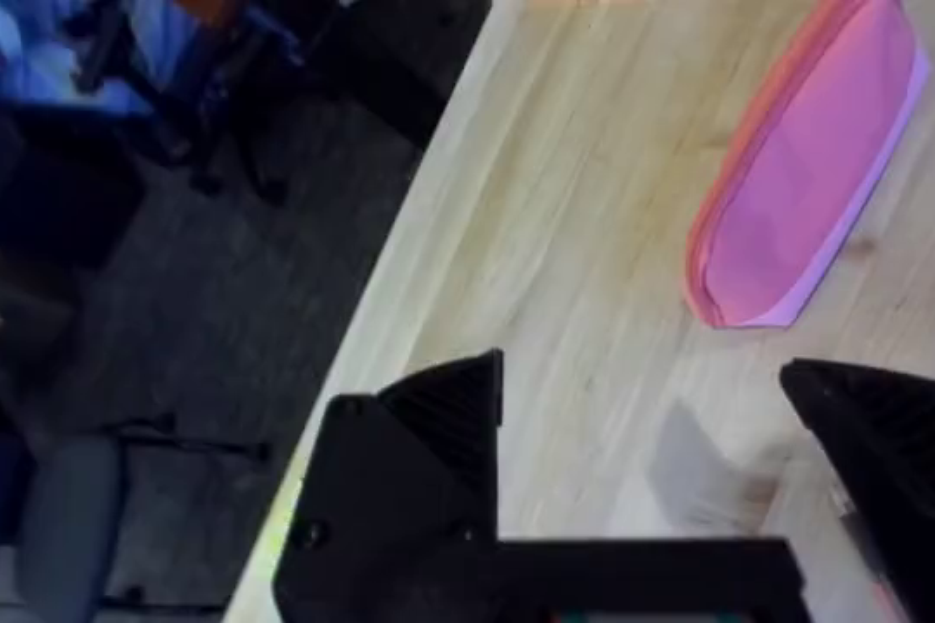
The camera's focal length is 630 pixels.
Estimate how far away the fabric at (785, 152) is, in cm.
40.7
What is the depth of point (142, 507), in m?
2.19
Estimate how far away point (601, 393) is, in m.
0.47
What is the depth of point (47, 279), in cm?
269.3
